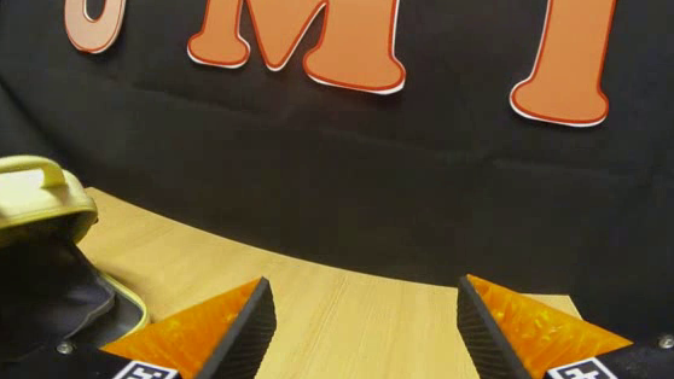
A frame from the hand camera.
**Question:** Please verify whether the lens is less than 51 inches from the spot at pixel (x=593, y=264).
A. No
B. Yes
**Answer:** B. Yes

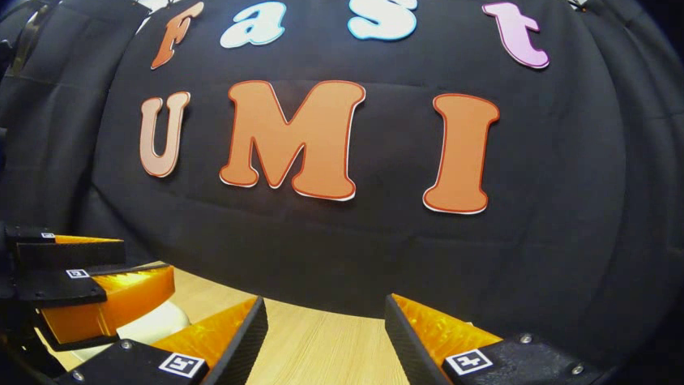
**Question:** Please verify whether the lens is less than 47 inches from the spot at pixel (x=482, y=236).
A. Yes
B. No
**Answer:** A. Yes

